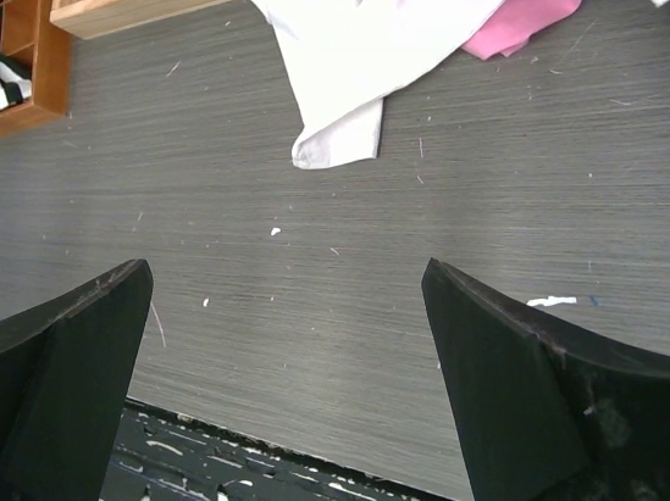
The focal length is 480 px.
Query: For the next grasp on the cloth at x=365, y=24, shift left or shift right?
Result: right
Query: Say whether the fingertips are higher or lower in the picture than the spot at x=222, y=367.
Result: higher
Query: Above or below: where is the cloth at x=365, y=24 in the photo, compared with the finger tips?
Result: above
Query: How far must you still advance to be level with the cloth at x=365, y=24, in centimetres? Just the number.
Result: 28.8
